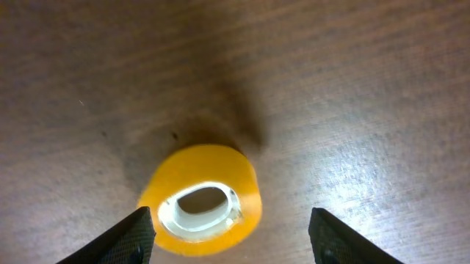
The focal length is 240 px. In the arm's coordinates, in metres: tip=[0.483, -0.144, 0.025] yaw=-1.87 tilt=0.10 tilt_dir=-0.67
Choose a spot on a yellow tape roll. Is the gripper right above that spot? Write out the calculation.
Yellow tape roll: at (204, 166)
Going straight down, the gripper lands at: (231, 199)
Error right in the image ≈ -0.011 m
Error up in the image ≈ 0.015 m
Image right, in the arm's axes = (cos(yaw), sin(yaw)) = (cos(-1.87), sin(-1.87)) = (-0.295, -0.956)
Image up, in the arm's axes = (-sin(yaw), cos(yaw)) = (0.956, -0.295)
Move = error right × image right + error up × image up = -0.011 × (-0.295, -0.956) + 0.015 × (0.956, -0.295) = (0.018, 0.006) m
Target = tip + move = (0.483, -0.144) + (0.018, 0.006) = (0.501, -0.138) m
Distance to move = √(0.018² + 0.006²) = 0.019 m
Lined up (within 0.02 m)? 0.019 < 0.02, so yes
